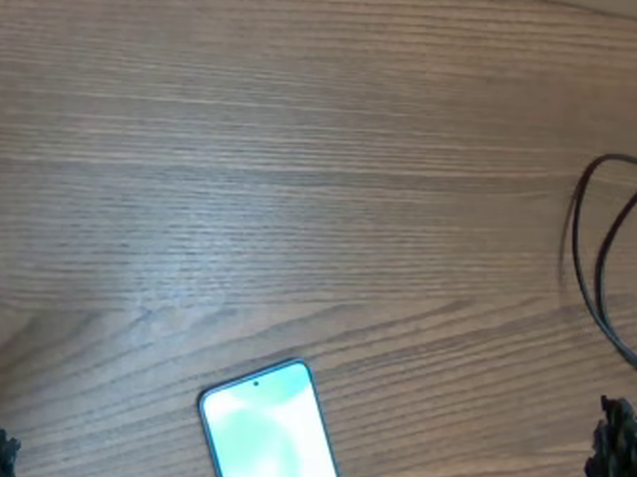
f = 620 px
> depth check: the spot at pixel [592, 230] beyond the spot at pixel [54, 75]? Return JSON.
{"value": true}
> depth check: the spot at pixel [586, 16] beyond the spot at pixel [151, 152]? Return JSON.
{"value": true}
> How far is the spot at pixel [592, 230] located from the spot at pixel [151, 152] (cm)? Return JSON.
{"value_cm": 37.7}
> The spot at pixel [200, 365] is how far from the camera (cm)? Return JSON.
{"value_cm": 39.0}
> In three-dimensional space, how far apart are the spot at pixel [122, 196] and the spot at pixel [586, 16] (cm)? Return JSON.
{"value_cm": 44.3}
